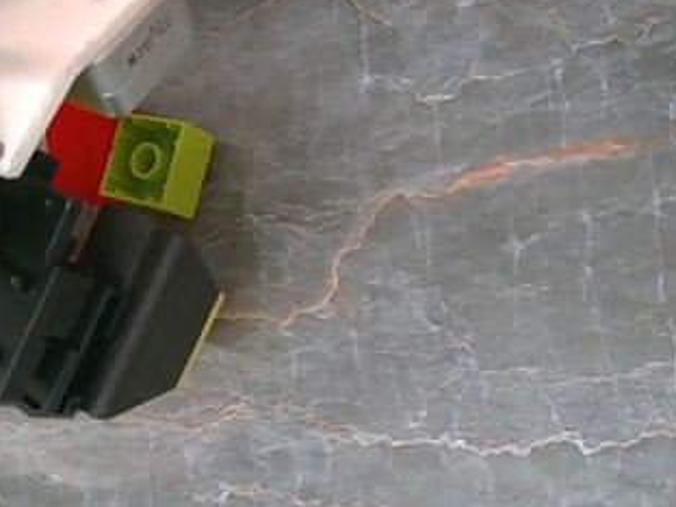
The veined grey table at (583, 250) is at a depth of 254 mm.
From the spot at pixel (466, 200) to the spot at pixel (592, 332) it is 56 mm.
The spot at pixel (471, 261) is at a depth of 268 mm.
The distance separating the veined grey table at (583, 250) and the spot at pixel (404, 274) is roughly 55 mm.
